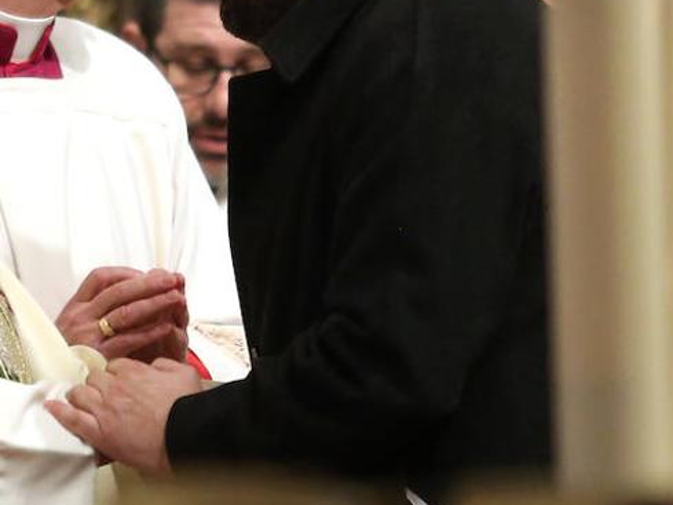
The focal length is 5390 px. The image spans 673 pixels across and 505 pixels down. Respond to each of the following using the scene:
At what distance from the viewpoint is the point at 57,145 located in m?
9.24

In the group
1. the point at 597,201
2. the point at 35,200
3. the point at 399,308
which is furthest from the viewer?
the point at 35,200

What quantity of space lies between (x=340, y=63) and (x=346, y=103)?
9 cm

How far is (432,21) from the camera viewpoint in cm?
622

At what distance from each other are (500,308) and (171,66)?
5.21 m

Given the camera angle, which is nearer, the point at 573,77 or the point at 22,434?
the point at 573,77

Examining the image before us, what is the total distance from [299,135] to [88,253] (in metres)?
2.79

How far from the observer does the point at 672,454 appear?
2.67 metres

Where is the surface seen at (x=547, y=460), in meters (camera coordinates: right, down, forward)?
(0.24, 0.23, 6.04)

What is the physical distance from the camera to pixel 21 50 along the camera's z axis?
9.32 meters

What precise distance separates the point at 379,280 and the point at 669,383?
324cm

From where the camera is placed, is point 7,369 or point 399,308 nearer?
point 399,308

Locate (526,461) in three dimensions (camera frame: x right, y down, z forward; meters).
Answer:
(0.21, 0.23, 6.05)

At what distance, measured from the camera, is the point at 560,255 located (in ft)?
8.77

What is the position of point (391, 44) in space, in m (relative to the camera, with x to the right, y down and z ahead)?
(0.06, -0.24, 6.20)

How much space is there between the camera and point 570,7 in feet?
8.66

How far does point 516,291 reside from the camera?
20.0 ft

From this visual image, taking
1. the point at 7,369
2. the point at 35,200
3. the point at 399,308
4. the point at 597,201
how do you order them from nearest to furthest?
the point at 597,201 < the point at 399,308 < the point at 7,369 < the point at 35,200

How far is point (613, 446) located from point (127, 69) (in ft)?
23.1

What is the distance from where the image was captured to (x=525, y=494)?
2179mm

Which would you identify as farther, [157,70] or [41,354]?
[157,70]

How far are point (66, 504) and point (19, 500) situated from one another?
7 centimetres

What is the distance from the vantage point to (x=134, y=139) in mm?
9362
